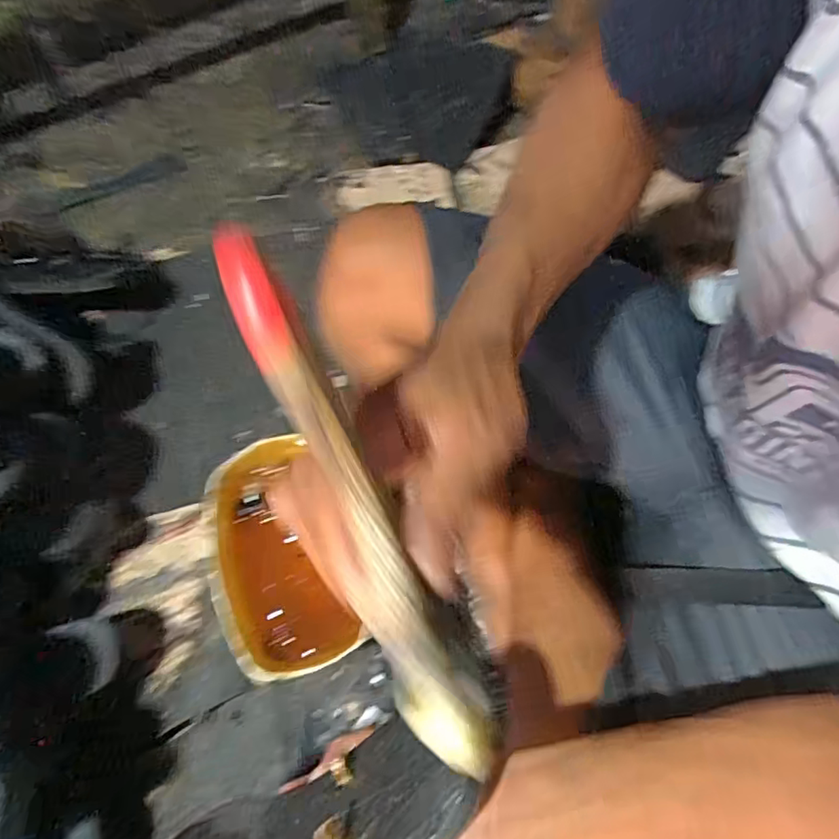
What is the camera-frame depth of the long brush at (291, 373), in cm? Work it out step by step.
Edges: (214, 235), (487, 781)
Actual size across the line of sight ≈ 18.6 cm
Size in the image = √((487 − 214)² + (781 − 235)²) = 610 px
Focal length ≈ 540 px
Depth = focal length × actual size ÷ size in the image = 540 × 18.6 ÷ 610 = 16.5 cm
